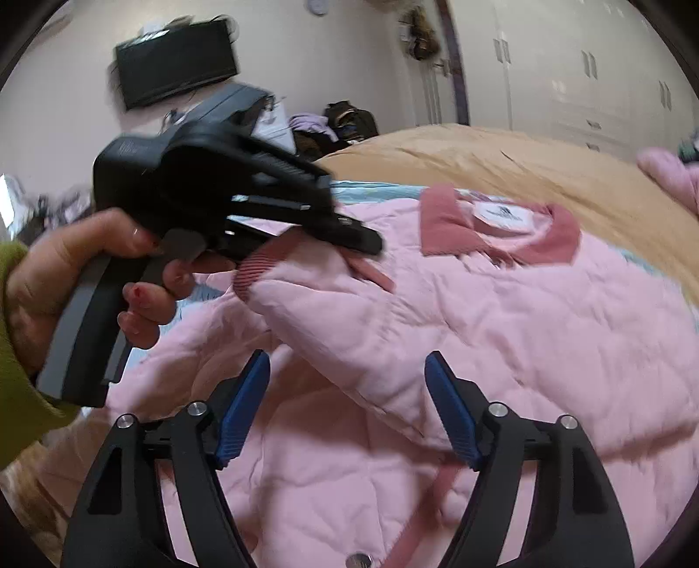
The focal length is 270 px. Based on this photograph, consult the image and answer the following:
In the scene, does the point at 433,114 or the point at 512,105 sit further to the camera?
the point at 433,114

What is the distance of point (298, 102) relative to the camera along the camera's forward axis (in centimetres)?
174.7

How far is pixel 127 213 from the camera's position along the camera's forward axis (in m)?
0.10

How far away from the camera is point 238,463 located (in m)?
0.13

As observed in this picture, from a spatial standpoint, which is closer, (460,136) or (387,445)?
(387,445)

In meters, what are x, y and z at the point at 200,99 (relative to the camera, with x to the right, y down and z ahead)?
(-0.931, -1.185, 1.190)

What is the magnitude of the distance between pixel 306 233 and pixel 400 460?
0.14 m

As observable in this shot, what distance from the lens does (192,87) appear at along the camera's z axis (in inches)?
42.57

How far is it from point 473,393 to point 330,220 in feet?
0.36

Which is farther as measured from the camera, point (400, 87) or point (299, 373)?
point (400, 87)

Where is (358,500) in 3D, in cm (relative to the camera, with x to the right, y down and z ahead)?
(0.6, 11.6, 11.3)

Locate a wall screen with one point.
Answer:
(174, 61)

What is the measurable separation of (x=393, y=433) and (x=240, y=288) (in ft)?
0.40

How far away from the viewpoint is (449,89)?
78.92 inches

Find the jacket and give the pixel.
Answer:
(567,332)

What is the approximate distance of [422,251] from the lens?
0.949ft

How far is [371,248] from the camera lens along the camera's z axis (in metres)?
0.16

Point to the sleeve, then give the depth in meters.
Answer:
(349, 332), 0.126 meters

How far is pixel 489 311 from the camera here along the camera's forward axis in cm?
20.4

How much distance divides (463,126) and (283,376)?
1.58 meters
